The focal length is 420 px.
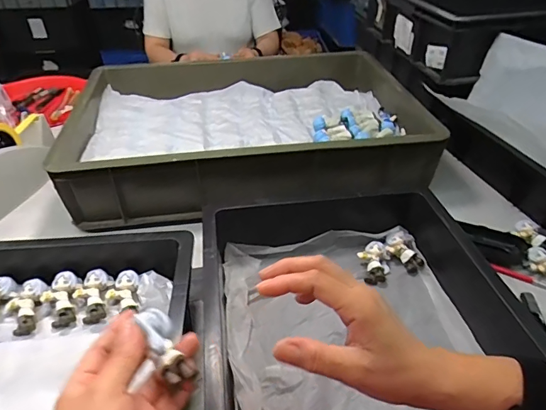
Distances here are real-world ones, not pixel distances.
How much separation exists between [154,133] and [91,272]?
1.054ft

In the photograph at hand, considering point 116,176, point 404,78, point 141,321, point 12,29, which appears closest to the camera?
point 141,321

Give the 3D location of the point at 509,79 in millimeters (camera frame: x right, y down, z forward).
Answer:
(356, -189, 631)

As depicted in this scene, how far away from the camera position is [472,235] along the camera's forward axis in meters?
0.589

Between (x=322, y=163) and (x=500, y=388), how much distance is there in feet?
1.323

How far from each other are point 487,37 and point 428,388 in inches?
23.39

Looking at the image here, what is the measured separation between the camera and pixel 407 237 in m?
0.575

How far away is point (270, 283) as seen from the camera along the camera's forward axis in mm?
301

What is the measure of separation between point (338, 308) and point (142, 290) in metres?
0.251

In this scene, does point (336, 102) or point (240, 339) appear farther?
point (336, 102)

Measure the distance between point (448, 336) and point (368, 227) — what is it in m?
0.198

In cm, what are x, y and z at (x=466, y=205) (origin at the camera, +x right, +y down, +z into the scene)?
(30.8, 0.2, 66.8)

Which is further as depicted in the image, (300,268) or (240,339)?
(240,339)

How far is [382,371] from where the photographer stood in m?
0.279

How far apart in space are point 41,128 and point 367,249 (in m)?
0.576

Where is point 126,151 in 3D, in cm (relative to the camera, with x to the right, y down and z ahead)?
(-23.6, -8.5, 67.3)

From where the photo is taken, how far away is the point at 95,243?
52.2 centimetres

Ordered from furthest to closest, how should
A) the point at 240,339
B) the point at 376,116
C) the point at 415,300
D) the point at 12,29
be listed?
the point at 12,29 → the point at 376,116 → the point at 415,300 → the point at 240,339

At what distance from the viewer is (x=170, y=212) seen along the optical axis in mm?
641

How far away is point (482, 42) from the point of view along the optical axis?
0.673 m

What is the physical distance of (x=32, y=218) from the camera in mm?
648

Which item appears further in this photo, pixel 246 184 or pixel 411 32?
pixel 411 32

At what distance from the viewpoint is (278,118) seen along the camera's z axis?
778 mm
